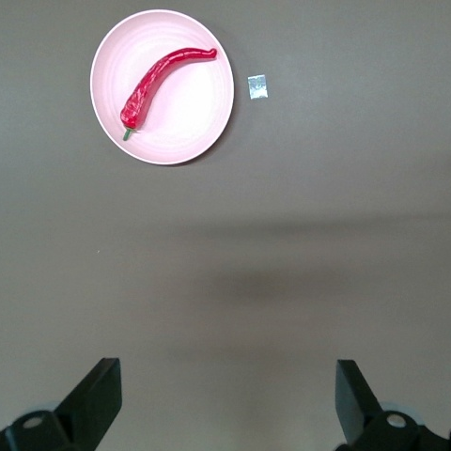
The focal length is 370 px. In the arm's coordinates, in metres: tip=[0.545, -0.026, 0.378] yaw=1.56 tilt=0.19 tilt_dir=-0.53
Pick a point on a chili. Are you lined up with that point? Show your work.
Chili: pixel (133, 113)
Where the gripper would land: (269, 207)
Gap right in the picture: about -0.184 m
Gap up in the picture: about 0.137 m
Picture right, in the arm's axes = (cos(yaw), sin(yaw)) = (cos(1.56), sin(1.56)) = (0.011, 1.000)
Picture up, in the arm's axes = (-sin(yaw), cos(yaw)) = (-1.000, 0.011)
Move = gap right * picture right + gap up * picture up = -0.184 * (0.011, 1.000) + 0.137 * (-1.000, 0.011) = (-0.139, -0.182) m
Target = tip + move = (0.545, -0.026) + (-0.139, -0.182) = (0.406, -0.208) m
Length of the move = sqrt((-0.139)^2 + (-0.182)^2) = 0.229 m
Lined up (within 0.02 m)? 0.229 >= 0.02, so no
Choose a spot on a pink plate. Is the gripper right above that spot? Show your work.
Pink plate: pixel (190, 110)
Where the gripper would land: (269, 207)
Gap right in the picture: about -0.112 m
Gap up in the picture: about 0.140 m
Picture right, in the arm's axes = (cos(yaw), sin(yaw)) = (cos(1.56), sin(1.56)) = (0.011, 1.000)
Picture up, in the arm's axes = (-sin(yaw), cos(yaw)) = (-1.000, 0.011)
Move = gap right * picture right + gap up * picture up = -0.112 * (0.011, 1.000) + 0.140 * (-1.000, 0.011) = (-0.141, -0.110) m
Target = tip + move = (0.545, -0.026) + (-0.141, -0.110) = (0.404, -0.136) m
Length of the move = sqrt((-0.141)^2 + (-0.110)^2) = 0.179 m
Lined up (within 0.02 m)? 0.179 >= 0.02, so no
